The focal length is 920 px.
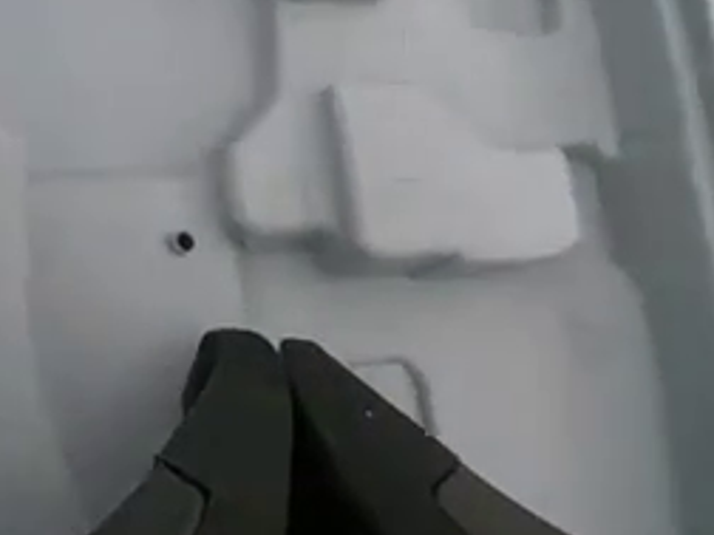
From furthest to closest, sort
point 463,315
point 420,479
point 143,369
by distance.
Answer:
point 463,315, point 143,369, point 420,479

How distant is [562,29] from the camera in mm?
163

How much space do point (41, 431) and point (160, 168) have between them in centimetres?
4.0

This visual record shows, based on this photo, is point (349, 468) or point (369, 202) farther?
point (369, 202)

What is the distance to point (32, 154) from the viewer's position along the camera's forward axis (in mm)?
120

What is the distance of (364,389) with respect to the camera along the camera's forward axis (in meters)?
0.09

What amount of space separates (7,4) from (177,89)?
2.7 cm

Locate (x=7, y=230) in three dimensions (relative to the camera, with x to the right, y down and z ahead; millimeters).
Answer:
(-47, -5, 116)

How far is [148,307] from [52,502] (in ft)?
0.09

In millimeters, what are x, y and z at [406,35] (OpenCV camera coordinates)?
(7, -37, 149)

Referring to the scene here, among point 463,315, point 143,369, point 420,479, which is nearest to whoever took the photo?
point 420,479

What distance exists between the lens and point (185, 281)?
0.13 meters

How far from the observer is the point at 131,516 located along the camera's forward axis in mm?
64

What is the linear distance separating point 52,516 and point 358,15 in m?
0.09

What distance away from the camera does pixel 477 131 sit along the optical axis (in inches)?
5.93

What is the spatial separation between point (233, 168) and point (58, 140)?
0.082ft

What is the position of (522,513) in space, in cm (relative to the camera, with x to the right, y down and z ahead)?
(1.1, 1.8, 6.9)

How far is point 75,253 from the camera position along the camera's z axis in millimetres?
120

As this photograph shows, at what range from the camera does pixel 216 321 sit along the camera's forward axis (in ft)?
0.41

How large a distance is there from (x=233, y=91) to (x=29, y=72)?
0.03m

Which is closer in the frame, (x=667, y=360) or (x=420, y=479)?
(x=420, y=479)

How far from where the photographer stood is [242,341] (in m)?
0.10
